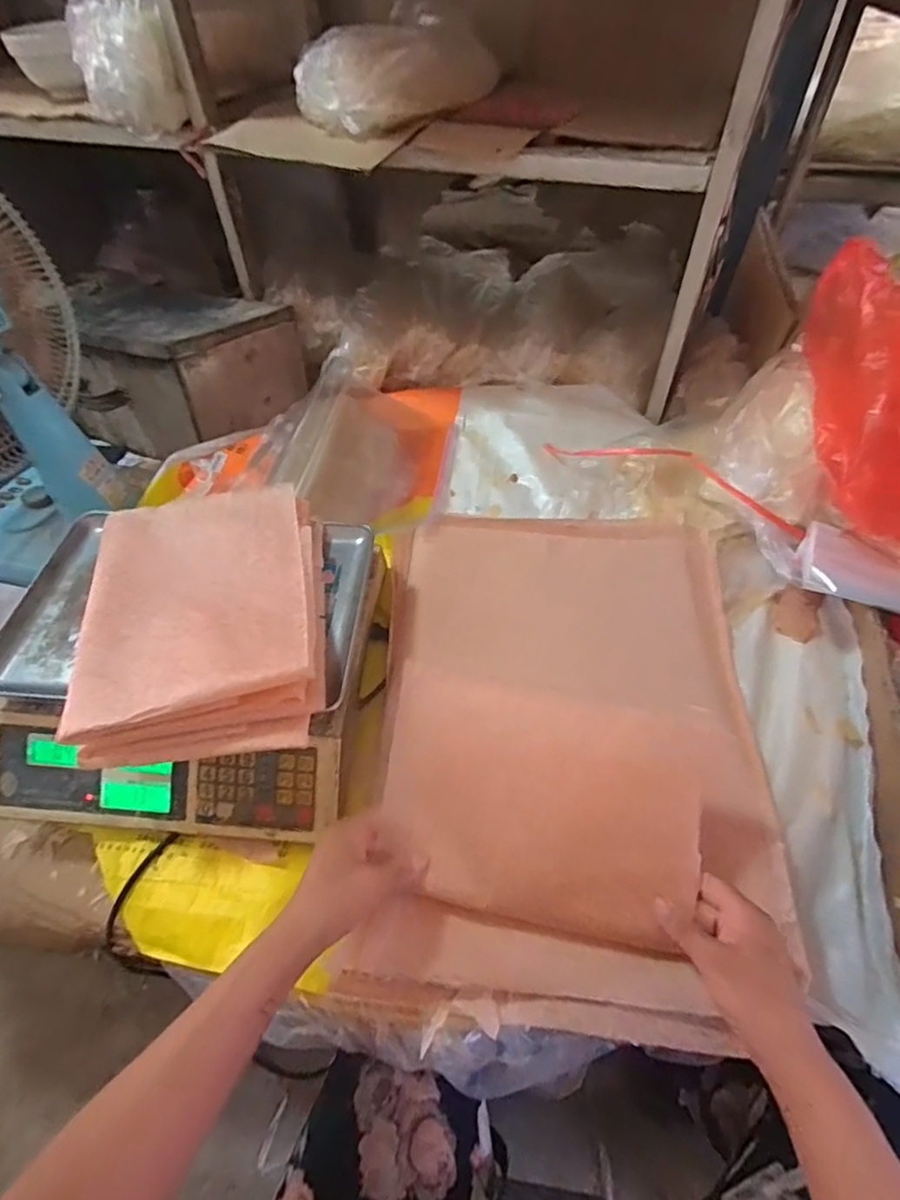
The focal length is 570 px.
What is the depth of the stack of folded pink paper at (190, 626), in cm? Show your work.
Endpoints: (195, 496), (193, 759)
Real size ≈ 24.5 cm
Size in pixels = √((195 - 193)² + (759 - 496)²) = 263 px
Depth = focal length · real size / size in pixels = 570 · 24.5 / 263 = 53.1 cm
